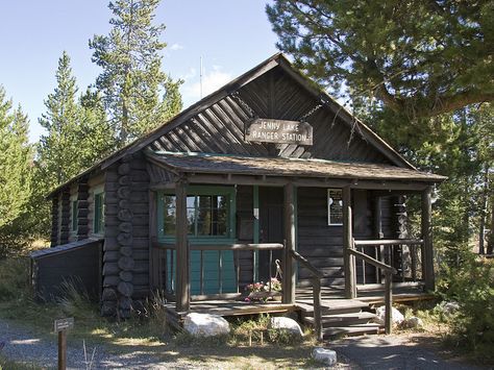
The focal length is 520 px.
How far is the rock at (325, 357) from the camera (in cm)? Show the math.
Opposite edges: (311, 353), (337, 359)
Actual size ≈ 38.4 cm
Size in the image = √((337 - 311)² + (359 - 353)²) = 27 px
Distance from the camera = focal length · actual size / size in the image = 520 · 38.4 / 27 = 739.6 cm
